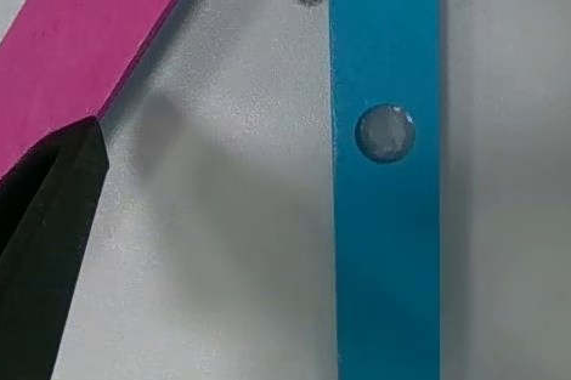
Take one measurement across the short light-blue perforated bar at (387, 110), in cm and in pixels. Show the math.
Real size ≈ 1.8 cm
Endpoints: (332, 112), (440, 110)
Size in the image = sqrt((440 - 332)^2 + (112 - 110)^2) = 108 px
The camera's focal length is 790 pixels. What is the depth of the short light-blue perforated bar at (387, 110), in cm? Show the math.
Depth = focal length * real size / size in the image = 790 * 1.8 / 108 = 13.2 cm
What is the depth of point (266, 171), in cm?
14.1
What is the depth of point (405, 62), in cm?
12.9
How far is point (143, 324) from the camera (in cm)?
14.7
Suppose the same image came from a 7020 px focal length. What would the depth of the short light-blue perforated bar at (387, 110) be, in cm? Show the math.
Depth = focal length * real size / size in the image = 7020 * 1.8 / 108 = 117.0 cm
